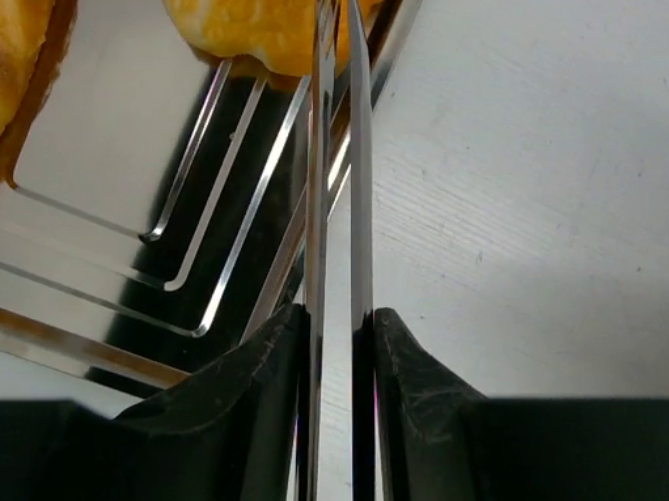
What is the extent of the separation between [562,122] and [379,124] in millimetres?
117

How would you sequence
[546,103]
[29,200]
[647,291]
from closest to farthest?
1. [29,200]
2. [546,103]
3. [647,291]

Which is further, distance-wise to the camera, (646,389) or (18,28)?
(646,389)

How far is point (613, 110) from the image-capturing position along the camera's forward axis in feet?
1.05

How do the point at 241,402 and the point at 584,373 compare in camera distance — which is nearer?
the point at 241,402

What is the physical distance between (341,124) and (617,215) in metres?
0.19

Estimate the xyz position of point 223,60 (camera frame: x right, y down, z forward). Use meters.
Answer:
(-0.062, -0.107, 0.293)

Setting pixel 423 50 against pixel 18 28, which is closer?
pixel 18 28

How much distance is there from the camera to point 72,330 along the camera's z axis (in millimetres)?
301

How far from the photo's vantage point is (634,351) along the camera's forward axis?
1.123 ft

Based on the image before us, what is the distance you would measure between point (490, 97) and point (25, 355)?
31.0 cm

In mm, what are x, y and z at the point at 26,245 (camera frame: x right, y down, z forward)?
(-172, -3, 294)

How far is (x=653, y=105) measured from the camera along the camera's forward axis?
323mm

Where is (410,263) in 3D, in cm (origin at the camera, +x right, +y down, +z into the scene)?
(4.7, 0.8, 31.9)

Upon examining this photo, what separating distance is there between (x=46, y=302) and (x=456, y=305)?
244 mm

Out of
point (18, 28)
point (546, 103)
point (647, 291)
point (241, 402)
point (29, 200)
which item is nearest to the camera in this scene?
point (241, 402)

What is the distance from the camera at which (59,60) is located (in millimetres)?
286

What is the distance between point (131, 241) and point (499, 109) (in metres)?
0.23

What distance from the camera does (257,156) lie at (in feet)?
0.99

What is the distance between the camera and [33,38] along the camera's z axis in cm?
26.3

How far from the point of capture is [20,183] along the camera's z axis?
0.952 ft

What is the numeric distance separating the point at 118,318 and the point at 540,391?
0.895ft

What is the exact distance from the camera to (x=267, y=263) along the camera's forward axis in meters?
0.31
